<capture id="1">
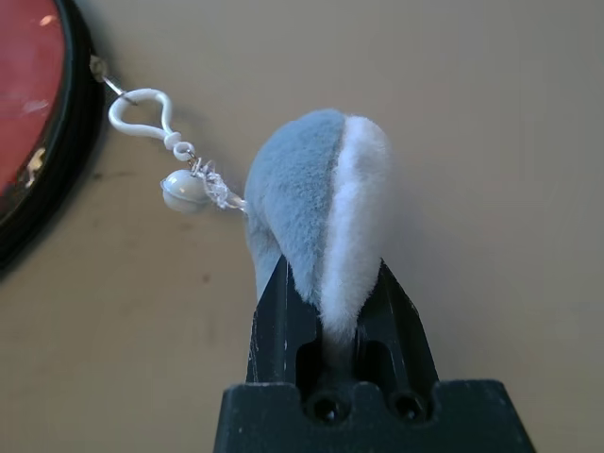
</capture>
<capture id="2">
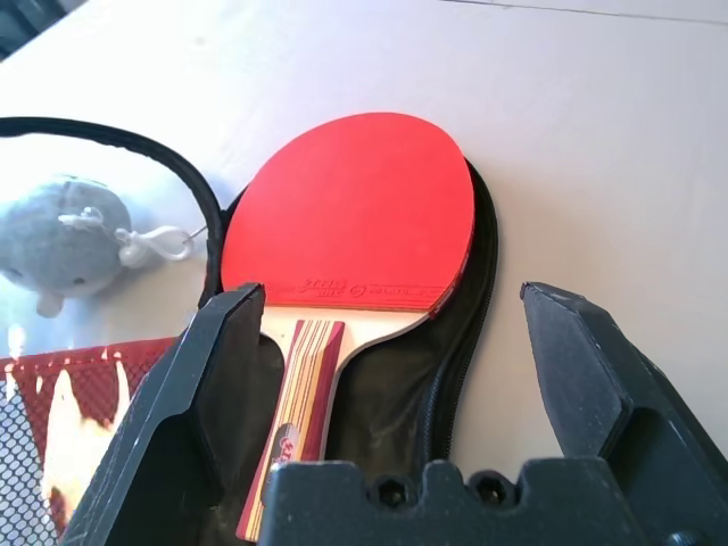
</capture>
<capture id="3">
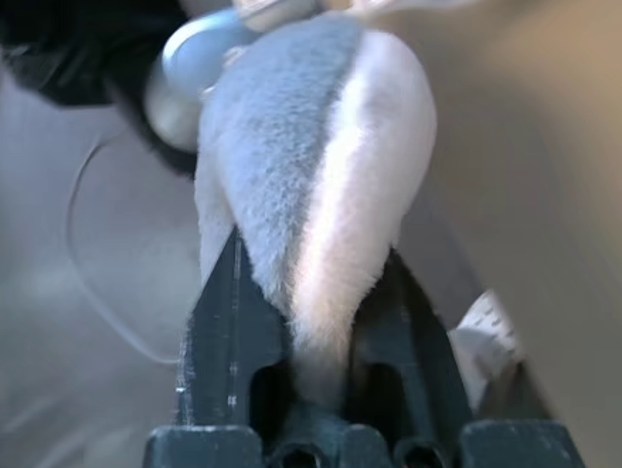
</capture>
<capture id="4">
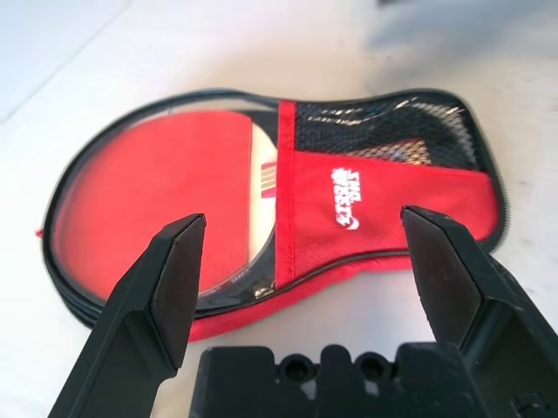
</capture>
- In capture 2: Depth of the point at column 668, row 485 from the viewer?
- 7.2 centimetres or so.
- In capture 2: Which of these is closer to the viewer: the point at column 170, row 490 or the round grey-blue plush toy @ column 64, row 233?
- That would be the point at column 170, row 490.
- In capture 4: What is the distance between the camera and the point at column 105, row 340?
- That's 7.0 centimetres.
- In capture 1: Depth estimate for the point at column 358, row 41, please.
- It's 21.3 centimetres away.
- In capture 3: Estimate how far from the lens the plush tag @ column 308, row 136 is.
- Maybe 9.3 centimetres.
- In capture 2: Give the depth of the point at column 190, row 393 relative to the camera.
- Roughly 7.9 centimetres.
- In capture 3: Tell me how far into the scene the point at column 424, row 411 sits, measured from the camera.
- It's roughly 7.4 centimetres from the lens.
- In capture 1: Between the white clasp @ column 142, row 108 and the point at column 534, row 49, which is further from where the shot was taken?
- That would be the point at column 534, row 49.
